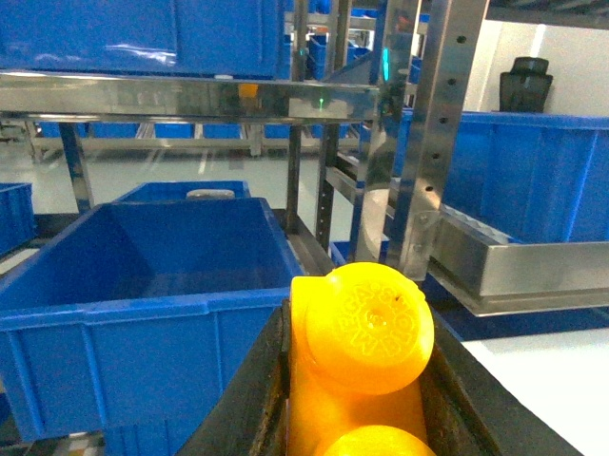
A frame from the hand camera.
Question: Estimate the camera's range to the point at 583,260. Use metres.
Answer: Approximately 0.478 metres.

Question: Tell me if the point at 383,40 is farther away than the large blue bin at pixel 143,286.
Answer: No.

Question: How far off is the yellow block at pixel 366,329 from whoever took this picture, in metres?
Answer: Its depth is about 0.070 metres.

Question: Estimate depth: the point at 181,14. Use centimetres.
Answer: 42.9 centimetres from the camera.

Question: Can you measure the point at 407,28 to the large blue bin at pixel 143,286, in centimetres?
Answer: I get 68.9 centimetres.

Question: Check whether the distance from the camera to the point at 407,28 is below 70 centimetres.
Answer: Yes.

